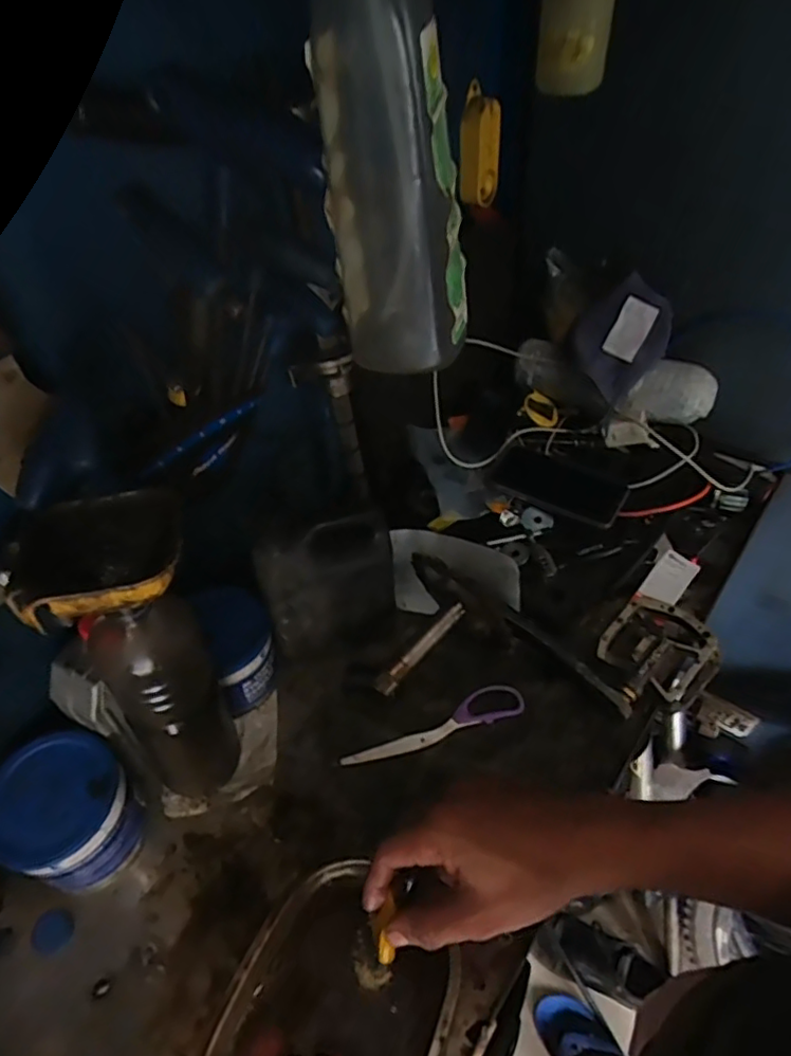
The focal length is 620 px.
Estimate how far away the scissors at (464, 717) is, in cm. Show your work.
Opposite edges: (339, 760), (520, 694)
Real size across the view: about 19.2 cm
Size in pixels = sqrt((520 - 339)^2 + (760 - 694)^2) = 193 px
Distance from the camera = focal length * real size / size in pixels = 620 * 19.2 / 193 = 61.7 cm
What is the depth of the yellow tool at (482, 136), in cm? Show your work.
Opposite edges: (476, 79), (473, 207)
Real size across the view: about 14.8 cm
Size in pixels = sqrt((476 - 473)^2 + (207 - 79)^2) = 128 px
Distance from the camera = focal length * real size / size in pixels = 620 * 14.8 / 128 = 71.7 cm
